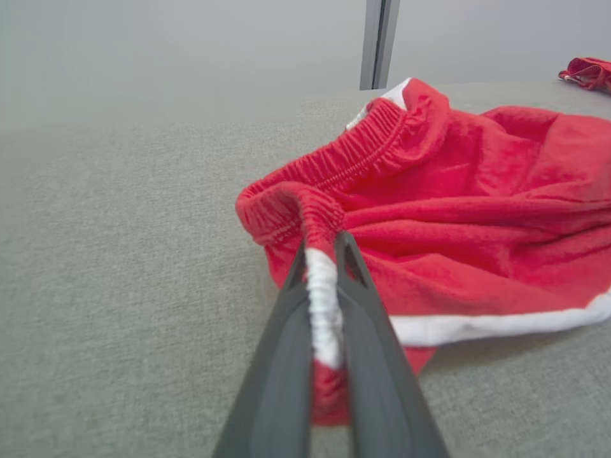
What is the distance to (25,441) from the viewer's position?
13.2 centimetres

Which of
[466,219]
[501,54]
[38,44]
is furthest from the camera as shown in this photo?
[501,54]

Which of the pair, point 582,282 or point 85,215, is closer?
point 582,282

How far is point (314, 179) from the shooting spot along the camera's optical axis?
14.5 centimetres

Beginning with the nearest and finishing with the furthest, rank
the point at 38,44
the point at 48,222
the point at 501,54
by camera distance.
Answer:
the point at 48,222 < the point at 38,44 < the point at 501,54

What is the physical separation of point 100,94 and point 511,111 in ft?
2.313

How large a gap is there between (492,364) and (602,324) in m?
0.071

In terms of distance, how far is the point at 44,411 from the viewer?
13.9cm

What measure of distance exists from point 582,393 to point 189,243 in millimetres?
217

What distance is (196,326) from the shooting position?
16.0 centimetres

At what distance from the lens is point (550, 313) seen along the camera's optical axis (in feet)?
0.469

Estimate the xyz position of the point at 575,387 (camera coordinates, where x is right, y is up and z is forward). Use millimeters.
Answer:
(124, -73, 130)

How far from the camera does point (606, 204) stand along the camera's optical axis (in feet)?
0.463

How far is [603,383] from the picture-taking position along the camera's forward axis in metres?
0.130

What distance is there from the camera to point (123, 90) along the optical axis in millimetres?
621

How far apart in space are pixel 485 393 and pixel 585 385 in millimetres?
49

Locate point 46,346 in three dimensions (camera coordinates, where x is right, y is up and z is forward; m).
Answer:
(-0.124, -0.057, 0.158)

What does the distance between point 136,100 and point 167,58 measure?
11.1cm

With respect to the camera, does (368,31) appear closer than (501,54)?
Yes

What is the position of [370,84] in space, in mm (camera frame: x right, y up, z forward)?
(143, 321, 673)

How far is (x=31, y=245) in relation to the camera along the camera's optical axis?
20.7cm

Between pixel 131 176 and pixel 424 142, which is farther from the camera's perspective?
pixel 131 176

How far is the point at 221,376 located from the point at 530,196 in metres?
0.169
